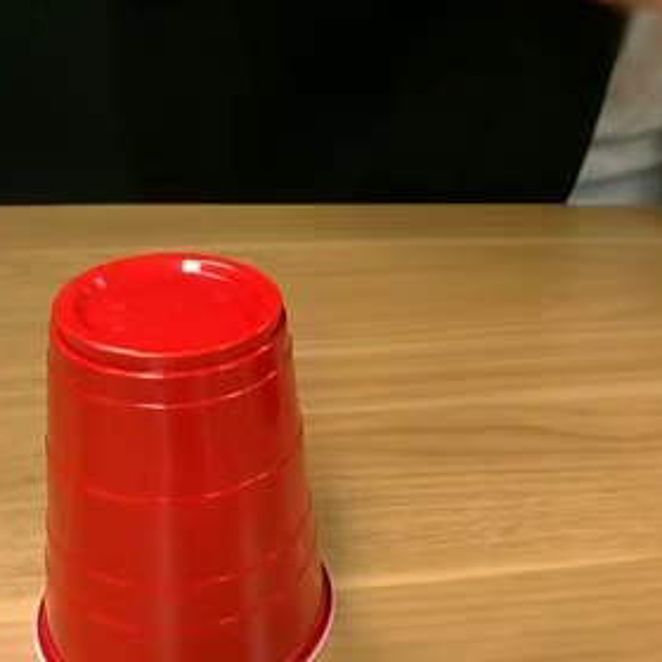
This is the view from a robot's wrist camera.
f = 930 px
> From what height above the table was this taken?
It's 23.1 cm up.
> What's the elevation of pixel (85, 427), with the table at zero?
It's 9.0 cm up.
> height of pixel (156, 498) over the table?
Its height is 7.3 cm.
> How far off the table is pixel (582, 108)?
It's 5.8 cm up.
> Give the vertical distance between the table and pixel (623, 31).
It's 11.3 cm up.
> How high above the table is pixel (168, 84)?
It's 6.3 cm up.
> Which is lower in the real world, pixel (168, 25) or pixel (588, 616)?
Pixel (588, 616) is lower.
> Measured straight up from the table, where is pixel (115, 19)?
It's 10.3 cm up.
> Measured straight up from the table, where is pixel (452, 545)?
Its height is 0.0 cm.
